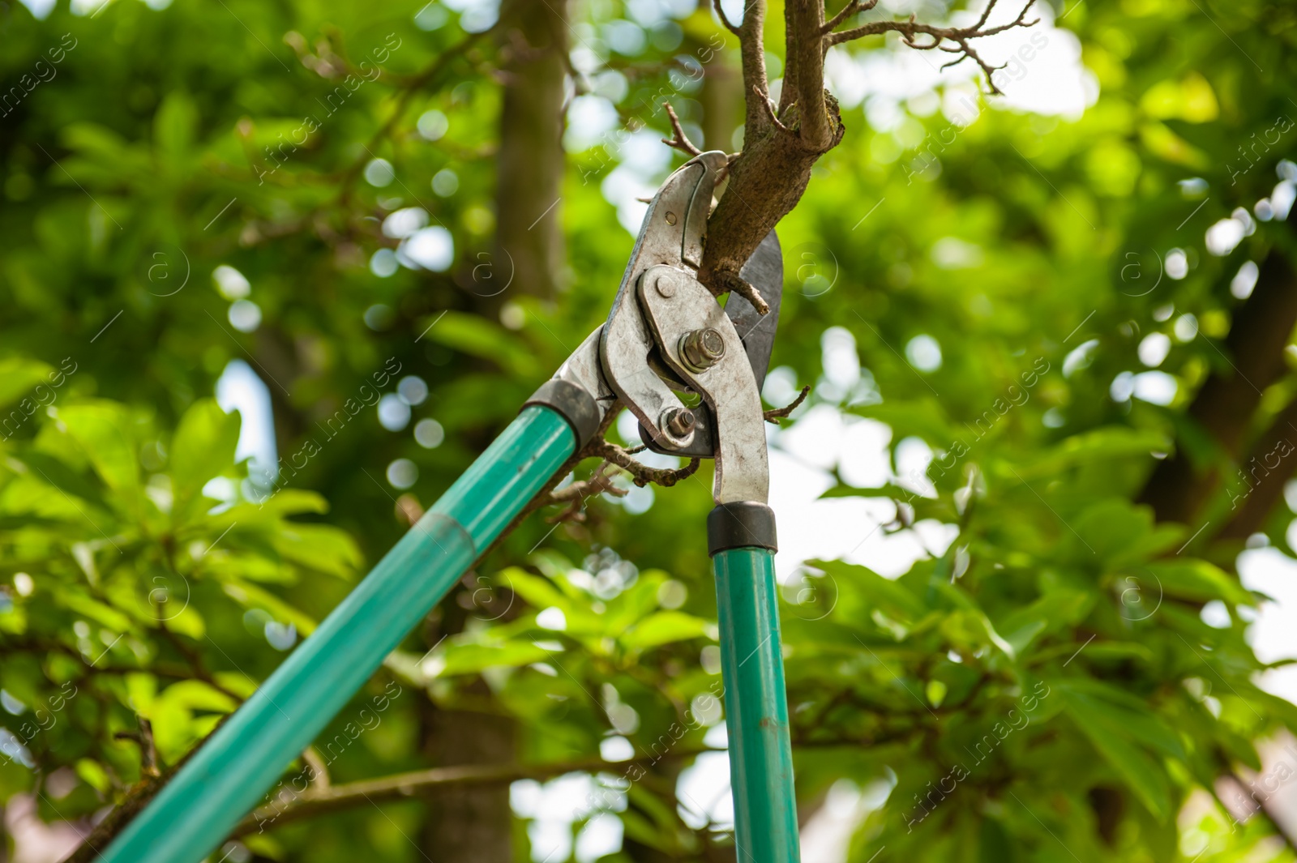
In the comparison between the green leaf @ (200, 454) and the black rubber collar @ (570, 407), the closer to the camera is the black rubber collar.
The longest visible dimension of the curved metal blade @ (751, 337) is 12 cm.
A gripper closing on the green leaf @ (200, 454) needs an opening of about 5 cm.
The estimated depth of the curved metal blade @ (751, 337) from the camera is 78 cm.
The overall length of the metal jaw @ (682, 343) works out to 16 cm.
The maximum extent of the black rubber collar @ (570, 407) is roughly 3 cm.
